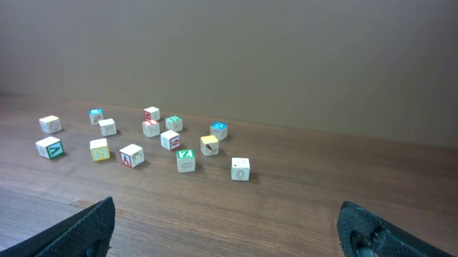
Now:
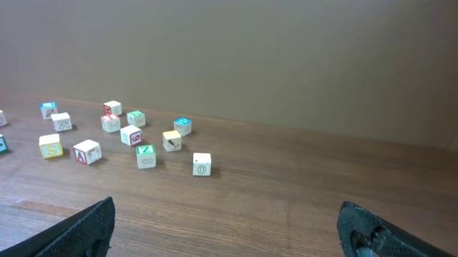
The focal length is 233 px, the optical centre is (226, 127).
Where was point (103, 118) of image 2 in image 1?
[144, 123]
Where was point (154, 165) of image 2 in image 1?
[193, 169]
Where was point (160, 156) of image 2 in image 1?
[199, 160]
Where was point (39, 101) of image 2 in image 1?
[87, 108]
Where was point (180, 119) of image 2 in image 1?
[216, 124]
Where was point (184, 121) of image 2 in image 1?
[221, 126]
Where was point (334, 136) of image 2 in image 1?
[377, 141]
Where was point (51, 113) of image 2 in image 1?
[98, 119]
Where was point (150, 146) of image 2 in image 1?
[190, 151]
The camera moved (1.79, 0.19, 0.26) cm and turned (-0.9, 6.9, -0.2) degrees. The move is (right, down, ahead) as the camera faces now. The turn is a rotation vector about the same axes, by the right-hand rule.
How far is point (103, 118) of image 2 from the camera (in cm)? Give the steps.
Same point in image 1: (144, 123)
Lens distortion: small
With the camera's turn undone = (144, 123) rotated by (0.9, -6.9, 0.2) degrees = (111, 119)
Shift in x = 111 - 103 = 8 px, too small to triangulate
Depth ≈ 50.8 cm
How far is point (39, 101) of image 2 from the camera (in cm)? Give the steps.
Same point in image 1: (87, 108)
Lens distortion: small
With the camera's turn undone = (87, 108) rotated by (0.9, -6.9, 0.2) degrees = (46, 102)
Shift in x = 46 - 39 = 7 px, too small to triangulate
Depth ≈ 63.3 cm
